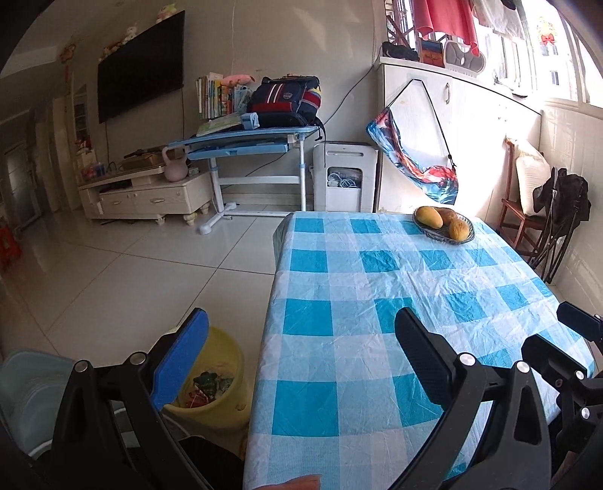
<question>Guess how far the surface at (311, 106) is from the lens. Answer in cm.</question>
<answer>95.2 cm</answer>
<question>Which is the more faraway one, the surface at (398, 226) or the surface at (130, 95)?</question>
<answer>The surface at (130, 95)</answer>
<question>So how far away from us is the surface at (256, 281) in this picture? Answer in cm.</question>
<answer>96.6 cm</answer>
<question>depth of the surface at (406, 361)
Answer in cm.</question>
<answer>20.0 cm</answer>
